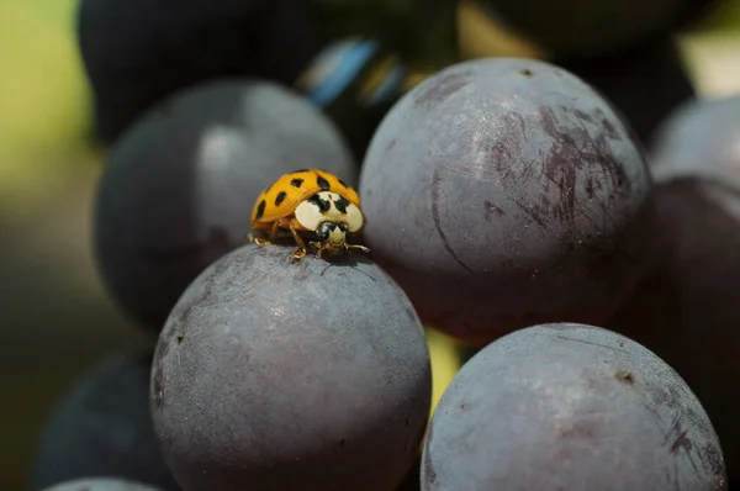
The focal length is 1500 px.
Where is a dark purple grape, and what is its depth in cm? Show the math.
Position in the image: (506, 199)
Opposite edges: (373, 140), (639, 258)
Size in pixels = sqrt((639 - 373)^2 + (258 - 140)^2) = 291 px
Physical size: about 1.9 cm
Distance from the camera = focal length * physical size / size in pixels = 1500 * 1.9 / 291 = 9.8 cm
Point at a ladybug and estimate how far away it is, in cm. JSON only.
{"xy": [310, 212], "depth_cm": 9.5}
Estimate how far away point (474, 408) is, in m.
0.086
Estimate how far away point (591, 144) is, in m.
0.096
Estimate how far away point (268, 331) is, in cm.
8.8
